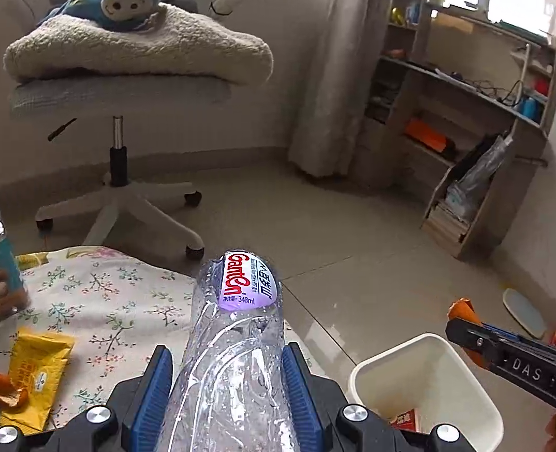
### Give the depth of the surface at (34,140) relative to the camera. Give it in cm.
89.3

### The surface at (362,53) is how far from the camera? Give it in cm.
124.8

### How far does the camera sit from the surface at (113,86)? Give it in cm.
49.5

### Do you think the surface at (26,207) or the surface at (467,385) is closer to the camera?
surface at (467,385)

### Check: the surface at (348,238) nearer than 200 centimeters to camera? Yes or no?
Yes.

